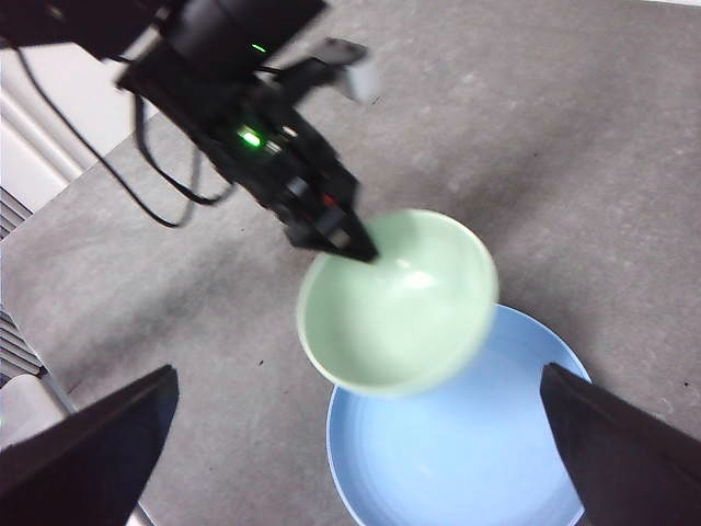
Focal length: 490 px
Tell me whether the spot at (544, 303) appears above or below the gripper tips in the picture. above
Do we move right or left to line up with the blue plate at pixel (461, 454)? right
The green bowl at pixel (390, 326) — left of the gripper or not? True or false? false
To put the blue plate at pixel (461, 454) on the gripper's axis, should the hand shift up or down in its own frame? down
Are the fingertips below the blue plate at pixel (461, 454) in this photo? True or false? false
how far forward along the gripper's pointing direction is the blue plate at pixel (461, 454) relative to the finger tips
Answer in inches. approx. 7.3 in
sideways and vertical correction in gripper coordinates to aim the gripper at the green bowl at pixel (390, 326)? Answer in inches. right: 0.9 in and down: 4.0 in
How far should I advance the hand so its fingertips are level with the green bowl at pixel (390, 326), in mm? approx. 212 mm
